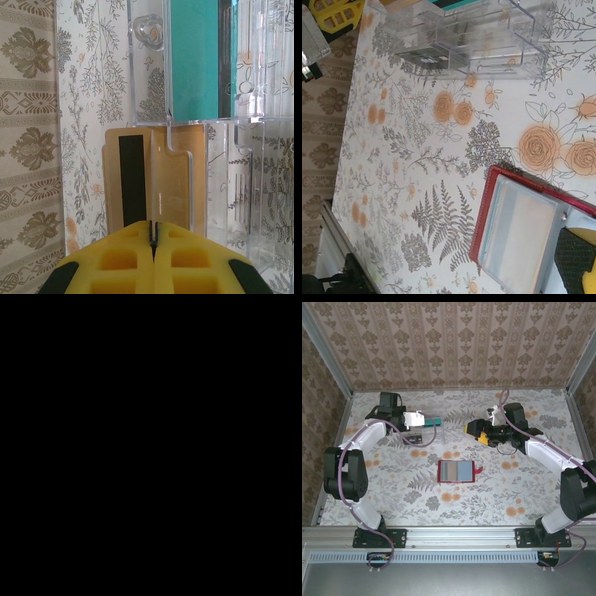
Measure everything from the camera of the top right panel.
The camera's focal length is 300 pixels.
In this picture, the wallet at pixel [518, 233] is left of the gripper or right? I'm going with right.
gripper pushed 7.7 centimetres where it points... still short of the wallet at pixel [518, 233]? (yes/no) Yes
